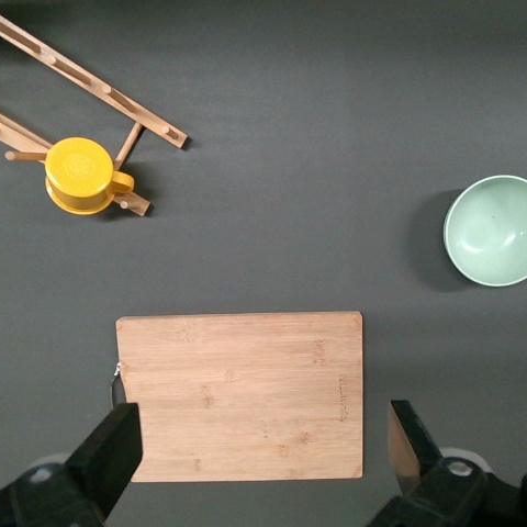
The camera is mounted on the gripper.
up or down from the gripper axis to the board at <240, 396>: down
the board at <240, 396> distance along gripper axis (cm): 41.0
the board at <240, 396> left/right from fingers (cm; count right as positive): -6.3
